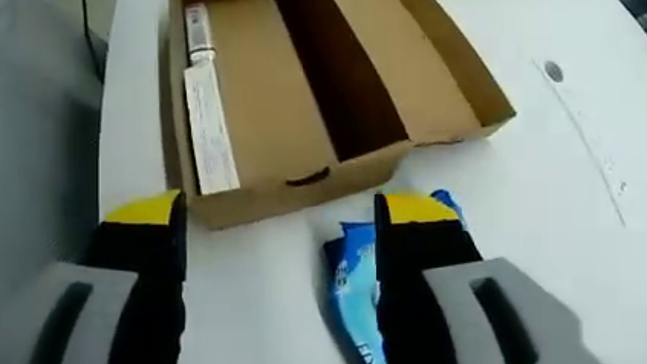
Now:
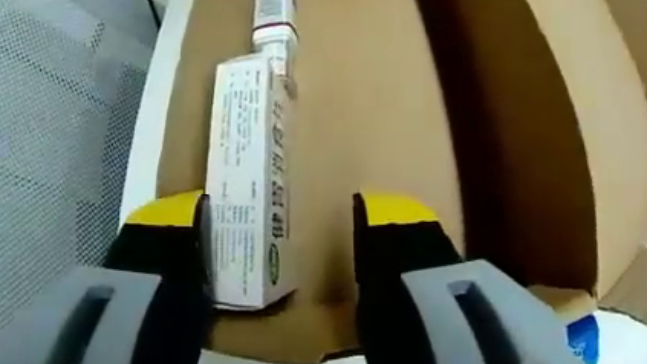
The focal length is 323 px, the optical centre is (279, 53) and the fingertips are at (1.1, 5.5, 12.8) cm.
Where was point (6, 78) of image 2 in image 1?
out of view
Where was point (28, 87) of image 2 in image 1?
[2, 97]
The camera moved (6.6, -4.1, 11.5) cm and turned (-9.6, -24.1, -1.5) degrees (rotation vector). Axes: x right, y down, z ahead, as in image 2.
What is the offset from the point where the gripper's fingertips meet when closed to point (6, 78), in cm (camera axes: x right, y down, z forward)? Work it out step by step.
Same point in image 1: out of view, so can't triangulate
Estimated depth ≈ 19.3 cm
Right of the camera ≈ -22.3 cm
Down from the camera ≈ 2.0 cm
From the fingertips = (right, down, depth) - fingertips = (-22.3, 2.0, 19.3) - (1.1, 5.5, 12.8) = (-23.4, -3.5, 6.5) cm
Would the fingertips close on that exact spot? no
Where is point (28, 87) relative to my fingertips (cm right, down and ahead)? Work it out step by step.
Same point in image 1: (2, 97)
Lens distortion: large, but it mostly cancels out here
Without the rotation = (2, 97) rotated by (9.6, 24.1, 1.5) degrees = (184, 34)
Disparity in x = 184 - 28 = 156 px
Pixels from centre = 184 - 279 = -95 px
Depth = (focal length × move right - pixels from centre × move ahead) / disparity = (323 × 6.6 - (-95) × 11.5) / 156 = (2131.8 - (-1092.5)) / 156 = 3224.3 / 156 = 20.7 cm
Right of the camera ≈ -20.9 cm
Down from the camera ≈ 2.8 cm
From the fingertips = (right, down, depth) - fingertips = (-20.9, 2.8, 20.7) - (1.1, 5.5, 12.8) = (-22.0, -2.7, 7.9) cm
Would the fingertips close on that exact spot? no
